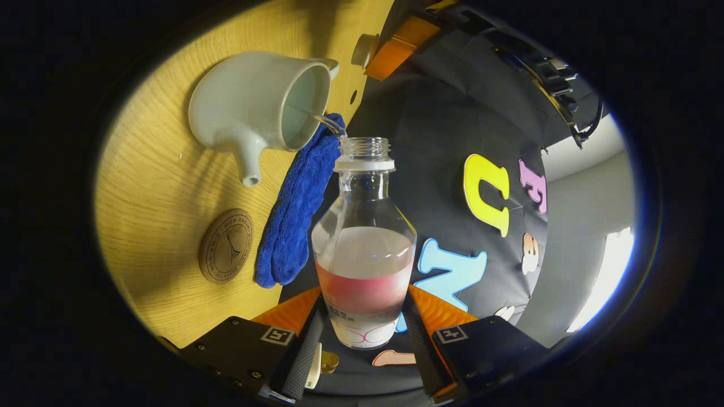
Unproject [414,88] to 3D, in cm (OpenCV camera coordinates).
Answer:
(23.2, -62.3, 64.2)

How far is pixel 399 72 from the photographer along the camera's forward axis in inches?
25.77

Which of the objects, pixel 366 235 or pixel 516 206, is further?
pixel 516 206

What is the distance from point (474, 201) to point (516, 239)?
388mm

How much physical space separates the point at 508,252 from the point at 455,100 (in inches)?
33.91

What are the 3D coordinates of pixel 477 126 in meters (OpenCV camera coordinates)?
(0.543, -0.444, 0.662)

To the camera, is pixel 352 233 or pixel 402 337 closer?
pixel 352 233

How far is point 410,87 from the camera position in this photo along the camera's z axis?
0.638 meters

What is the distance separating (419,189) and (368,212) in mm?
508

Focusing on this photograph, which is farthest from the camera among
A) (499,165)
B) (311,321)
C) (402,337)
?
(499,165)

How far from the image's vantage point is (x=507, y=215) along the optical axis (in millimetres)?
635

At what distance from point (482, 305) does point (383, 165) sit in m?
0.807

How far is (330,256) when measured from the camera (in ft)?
0.270

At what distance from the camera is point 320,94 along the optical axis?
79 millimetres

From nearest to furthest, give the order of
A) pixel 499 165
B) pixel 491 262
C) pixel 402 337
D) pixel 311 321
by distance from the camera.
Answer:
pixel 311 321, pixel 402 337, pixel 491 262, pixel 499 165

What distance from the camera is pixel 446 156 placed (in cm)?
60.4

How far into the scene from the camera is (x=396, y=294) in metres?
0.093

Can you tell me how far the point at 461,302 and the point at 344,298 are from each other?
0.638 metres

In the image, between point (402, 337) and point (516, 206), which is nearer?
point (402, 337)

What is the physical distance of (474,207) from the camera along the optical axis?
1.865 ft

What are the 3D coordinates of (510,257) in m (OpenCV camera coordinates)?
(0.674, 0.254, 0.608)

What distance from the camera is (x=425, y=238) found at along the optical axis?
520 millimetres

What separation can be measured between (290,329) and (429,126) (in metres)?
0.744
